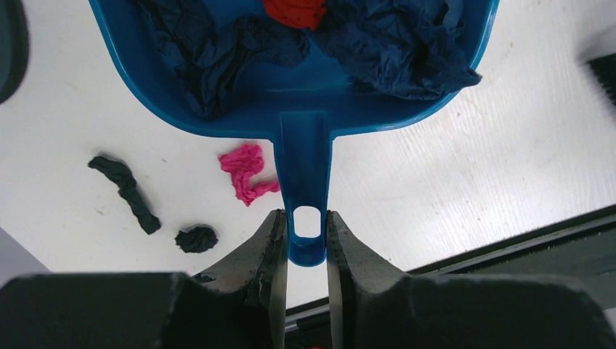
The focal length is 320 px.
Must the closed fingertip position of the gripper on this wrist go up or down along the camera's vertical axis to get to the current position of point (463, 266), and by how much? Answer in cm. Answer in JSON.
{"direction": "down", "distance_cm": 9.5}

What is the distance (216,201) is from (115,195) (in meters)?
0.14

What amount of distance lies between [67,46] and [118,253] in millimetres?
276

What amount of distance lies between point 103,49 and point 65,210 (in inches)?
9.33

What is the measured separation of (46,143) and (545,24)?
1.779 ft

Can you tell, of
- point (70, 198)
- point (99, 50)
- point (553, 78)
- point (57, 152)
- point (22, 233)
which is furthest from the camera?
point (22, 233)

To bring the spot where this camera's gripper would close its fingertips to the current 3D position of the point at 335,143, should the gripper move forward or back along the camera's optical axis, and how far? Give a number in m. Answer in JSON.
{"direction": "forward", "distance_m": 0.190}

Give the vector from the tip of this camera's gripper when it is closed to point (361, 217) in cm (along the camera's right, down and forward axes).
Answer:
(6.0, 2.9, 23.1)

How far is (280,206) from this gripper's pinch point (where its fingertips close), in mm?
236

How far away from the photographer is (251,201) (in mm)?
367

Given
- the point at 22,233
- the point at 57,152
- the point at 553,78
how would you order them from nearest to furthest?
the point at 553,78, the point at 57,152, the point at 22,233

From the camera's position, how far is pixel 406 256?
0.40 m

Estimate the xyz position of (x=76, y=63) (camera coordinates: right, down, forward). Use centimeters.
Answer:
(-24.8, -12.0, 32.7)

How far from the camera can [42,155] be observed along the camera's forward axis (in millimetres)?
384

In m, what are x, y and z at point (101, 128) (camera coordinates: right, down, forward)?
(-0.243, -0.057, 0.359)

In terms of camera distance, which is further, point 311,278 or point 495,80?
point 311,278

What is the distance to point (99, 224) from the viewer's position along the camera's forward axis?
42.6 cm

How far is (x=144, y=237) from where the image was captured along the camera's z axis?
428mm

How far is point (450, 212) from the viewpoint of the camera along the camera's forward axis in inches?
14.37

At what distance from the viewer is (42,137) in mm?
372

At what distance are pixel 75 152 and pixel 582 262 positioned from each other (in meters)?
0.63

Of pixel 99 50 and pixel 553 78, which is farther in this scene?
pixel 99 50

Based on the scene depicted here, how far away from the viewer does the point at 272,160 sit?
14.07 inches

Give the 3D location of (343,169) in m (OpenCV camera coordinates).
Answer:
(0.035, -0.009, 0.353)

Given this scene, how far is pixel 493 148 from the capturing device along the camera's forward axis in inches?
12.81

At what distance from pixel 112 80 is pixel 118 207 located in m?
0.17

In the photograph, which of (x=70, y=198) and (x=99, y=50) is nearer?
(x=99, y=50)
